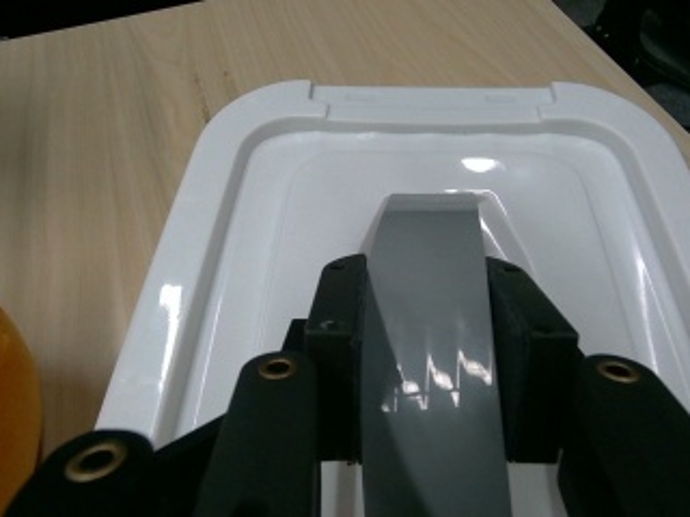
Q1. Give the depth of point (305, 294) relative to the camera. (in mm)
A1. 126 mm

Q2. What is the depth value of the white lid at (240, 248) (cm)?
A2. 14.4 cm

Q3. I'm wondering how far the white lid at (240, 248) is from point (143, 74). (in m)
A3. 0.330 m

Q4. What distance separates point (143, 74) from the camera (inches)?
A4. 15.9 in

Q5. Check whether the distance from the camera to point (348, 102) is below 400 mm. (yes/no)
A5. yes

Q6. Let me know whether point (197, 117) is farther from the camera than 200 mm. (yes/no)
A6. yes

